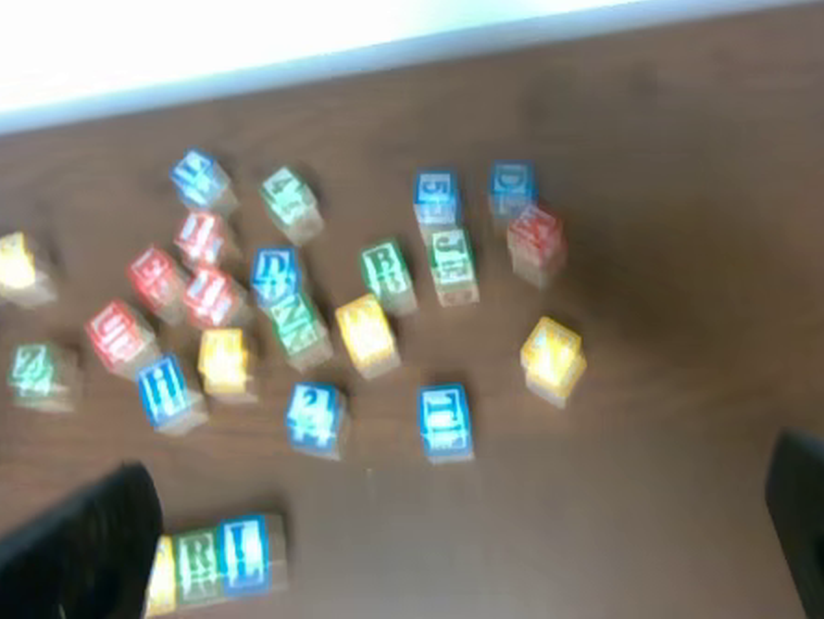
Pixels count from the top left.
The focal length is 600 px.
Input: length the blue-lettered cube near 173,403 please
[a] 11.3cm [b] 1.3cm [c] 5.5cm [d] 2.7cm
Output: c
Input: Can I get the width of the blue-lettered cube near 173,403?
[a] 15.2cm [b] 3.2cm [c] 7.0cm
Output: b
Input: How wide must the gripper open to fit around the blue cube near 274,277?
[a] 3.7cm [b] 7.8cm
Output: a
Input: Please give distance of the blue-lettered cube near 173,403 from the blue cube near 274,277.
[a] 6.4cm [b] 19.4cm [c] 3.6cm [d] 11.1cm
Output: d
